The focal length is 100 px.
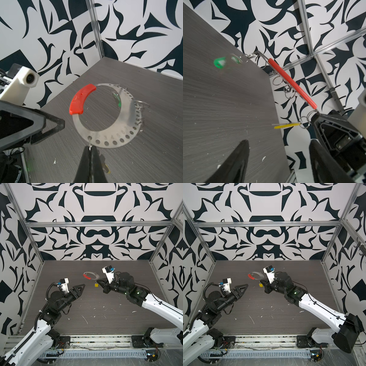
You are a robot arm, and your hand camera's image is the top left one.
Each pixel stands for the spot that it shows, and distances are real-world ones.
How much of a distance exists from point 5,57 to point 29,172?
486 millimetres

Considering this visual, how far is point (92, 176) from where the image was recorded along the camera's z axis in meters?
0.060

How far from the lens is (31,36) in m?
0.515

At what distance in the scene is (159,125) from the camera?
0.368 m

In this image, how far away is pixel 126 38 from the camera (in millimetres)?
594

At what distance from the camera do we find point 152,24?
0.462 metres

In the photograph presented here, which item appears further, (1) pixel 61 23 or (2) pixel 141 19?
(1) pixel 61 23

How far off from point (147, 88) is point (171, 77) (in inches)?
4.92

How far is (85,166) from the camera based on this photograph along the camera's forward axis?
0.067 metres

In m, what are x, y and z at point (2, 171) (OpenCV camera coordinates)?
(-0.281, 0.238, 0.317)

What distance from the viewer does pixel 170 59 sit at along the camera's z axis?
1.586 feet

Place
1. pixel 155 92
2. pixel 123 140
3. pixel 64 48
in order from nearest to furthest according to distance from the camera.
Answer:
1. pixel 123 140
2. pixel 155 92
3. pixel 64 48

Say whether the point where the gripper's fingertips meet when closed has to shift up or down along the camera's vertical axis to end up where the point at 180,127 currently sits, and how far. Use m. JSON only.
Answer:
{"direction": "down", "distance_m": 0.063}

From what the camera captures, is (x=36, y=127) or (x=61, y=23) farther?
(x=61, y=23)

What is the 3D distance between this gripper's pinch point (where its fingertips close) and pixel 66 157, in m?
0.358

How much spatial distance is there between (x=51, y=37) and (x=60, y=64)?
153 mm

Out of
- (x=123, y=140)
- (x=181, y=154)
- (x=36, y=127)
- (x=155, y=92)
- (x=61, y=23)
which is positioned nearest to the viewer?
(x=123, y=140)

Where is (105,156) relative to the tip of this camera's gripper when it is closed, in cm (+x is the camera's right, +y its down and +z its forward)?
(5.1, 16.0, 25.8)

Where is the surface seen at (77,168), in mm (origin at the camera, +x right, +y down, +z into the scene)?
(-50, 251, 353)

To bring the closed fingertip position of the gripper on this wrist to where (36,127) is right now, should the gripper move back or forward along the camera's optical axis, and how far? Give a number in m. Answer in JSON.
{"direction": "forward", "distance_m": 0.042}

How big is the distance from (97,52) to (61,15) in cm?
33.9

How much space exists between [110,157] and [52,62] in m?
0.563

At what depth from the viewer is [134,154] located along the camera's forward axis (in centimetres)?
33.3

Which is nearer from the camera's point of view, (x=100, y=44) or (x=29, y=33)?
(x=29, y=33)

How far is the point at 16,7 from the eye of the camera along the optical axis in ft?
1.451

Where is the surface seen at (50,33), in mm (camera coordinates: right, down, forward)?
(-228, -295, 563)

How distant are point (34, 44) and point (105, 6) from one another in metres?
0.434
